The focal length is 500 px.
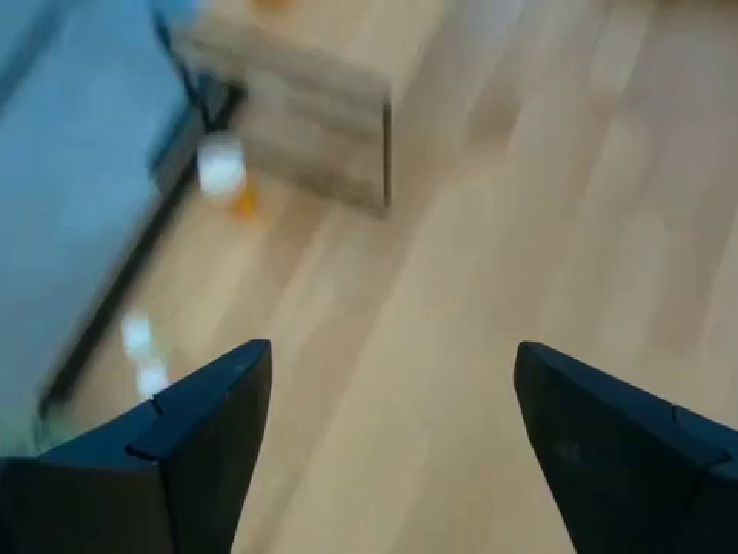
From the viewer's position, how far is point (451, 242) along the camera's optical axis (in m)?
0.509

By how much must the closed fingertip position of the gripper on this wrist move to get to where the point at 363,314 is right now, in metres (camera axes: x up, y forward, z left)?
(-0.017, 0.378, 0.011)

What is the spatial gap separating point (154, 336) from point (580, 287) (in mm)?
421

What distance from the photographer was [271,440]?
0.452 meters

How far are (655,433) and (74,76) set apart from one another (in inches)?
76.15

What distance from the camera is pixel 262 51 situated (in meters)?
0.406

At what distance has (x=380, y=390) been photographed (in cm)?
46.5

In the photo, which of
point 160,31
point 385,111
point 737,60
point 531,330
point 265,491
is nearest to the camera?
point 385,111

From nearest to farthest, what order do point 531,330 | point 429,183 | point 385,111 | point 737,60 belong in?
point 385,111 < point 531,330 < point 429,183 < point 737,60

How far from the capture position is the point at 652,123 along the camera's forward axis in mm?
547

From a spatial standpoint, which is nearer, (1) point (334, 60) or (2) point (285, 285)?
(1) point (334, 60)

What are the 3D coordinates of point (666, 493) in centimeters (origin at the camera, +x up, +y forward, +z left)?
(-2.7, 6.2, -3.7)

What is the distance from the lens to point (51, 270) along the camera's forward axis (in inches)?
54.01

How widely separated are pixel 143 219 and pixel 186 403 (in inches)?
18.93

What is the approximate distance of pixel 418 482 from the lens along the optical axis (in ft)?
1.445

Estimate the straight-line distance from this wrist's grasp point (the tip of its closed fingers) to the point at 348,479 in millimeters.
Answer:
370

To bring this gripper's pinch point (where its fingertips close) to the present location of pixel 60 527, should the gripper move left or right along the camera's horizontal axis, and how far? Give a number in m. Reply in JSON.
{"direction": "left", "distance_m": 0.031}

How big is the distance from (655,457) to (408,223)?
0.458 m

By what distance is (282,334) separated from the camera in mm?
482

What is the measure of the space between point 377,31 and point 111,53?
1.567m

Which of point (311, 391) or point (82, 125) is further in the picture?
point (82, 125)

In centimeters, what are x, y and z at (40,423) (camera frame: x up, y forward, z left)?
(-13.6, 44.2, 30.4)

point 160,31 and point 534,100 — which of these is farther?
point 534,100

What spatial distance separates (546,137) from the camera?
21.40 inches

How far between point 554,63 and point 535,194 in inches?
6.59

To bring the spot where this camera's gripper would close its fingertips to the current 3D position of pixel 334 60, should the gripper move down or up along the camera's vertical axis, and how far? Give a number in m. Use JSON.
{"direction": "up", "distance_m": 0.194}

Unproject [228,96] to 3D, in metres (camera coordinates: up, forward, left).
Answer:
(0.204, 0.556, 0.159)
